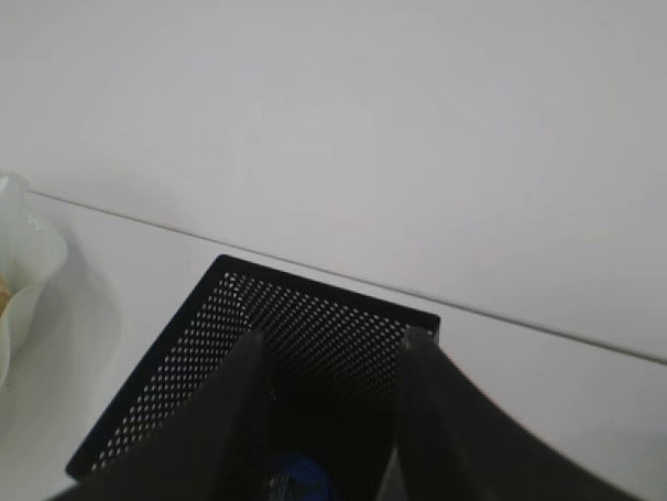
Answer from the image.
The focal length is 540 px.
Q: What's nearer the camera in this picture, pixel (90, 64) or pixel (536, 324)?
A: pixel (536, 324)
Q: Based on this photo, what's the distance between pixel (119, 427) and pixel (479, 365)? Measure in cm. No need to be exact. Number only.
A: 17
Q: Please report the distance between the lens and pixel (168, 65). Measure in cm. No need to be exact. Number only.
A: 47
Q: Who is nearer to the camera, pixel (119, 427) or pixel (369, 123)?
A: pixel (119, 427)
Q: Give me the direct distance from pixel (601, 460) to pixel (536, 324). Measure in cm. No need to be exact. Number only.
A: 7
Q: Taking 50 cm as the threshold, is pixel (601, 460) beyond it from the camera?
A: nope
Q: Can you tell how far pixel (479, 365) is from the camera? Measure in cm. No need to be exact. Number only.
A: 25
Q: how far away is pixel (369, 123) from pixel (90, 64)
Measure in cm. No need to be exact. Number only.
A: 27
